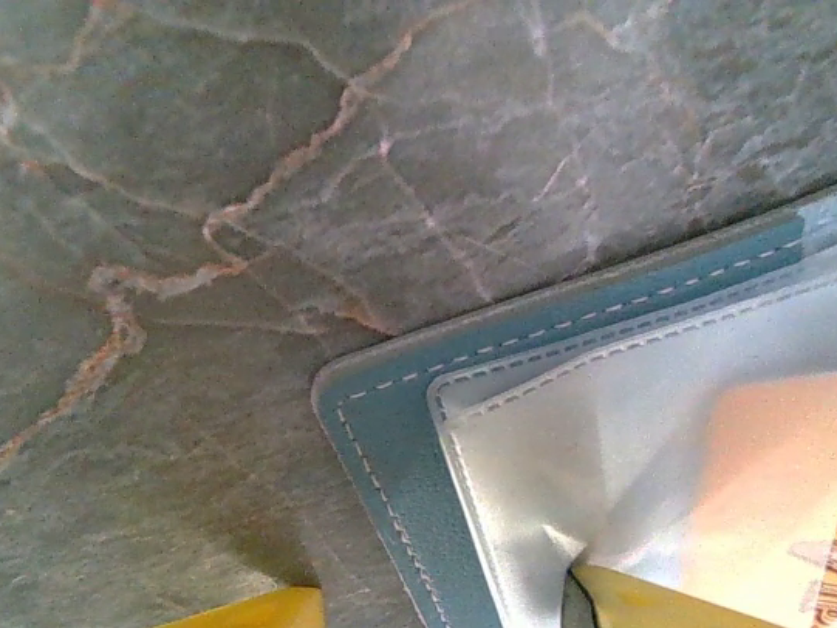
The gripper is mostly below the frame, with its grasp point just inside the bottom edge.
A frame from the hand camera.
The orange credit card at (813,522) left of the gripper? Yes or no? no
